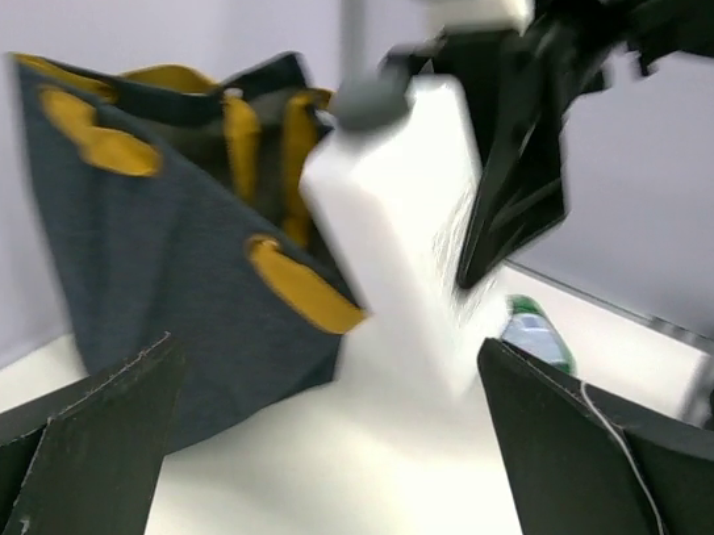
pixel (166, 21) range from camera ... 67.7 centimetres
pixel (141, 380) range from camera ... 11.6 centimetres
depth margin pixel (368, 44) over pixel (257, 32) ... 16.0 centimetres
range pixel (445, 23) to pixel (166, 21) ... 53.3 centimetres
pixel (445, 23) or pixel (29, 4) nearer camera ... pixel (445, 23)
